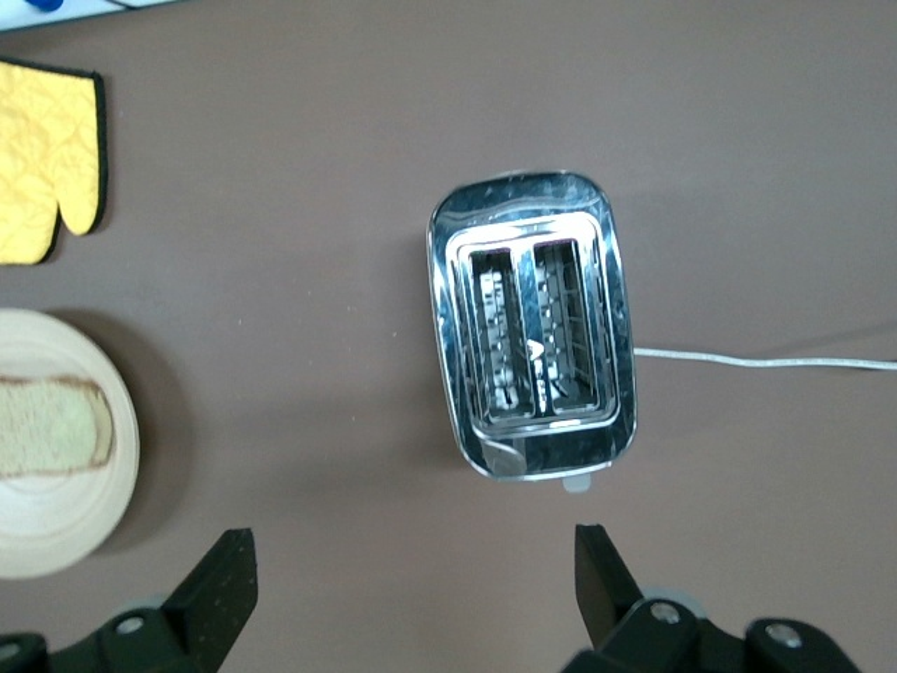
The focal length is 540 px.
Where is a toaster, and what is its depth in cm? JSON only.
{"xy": [533, 330], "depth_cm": 43.7}
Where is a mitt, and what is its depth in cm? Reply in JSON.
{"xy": [42, 153], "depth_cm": 61.3}
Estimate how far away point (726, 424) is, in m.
0.61
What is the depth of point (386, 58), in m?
0.60
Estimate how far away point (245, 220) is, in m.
0.62
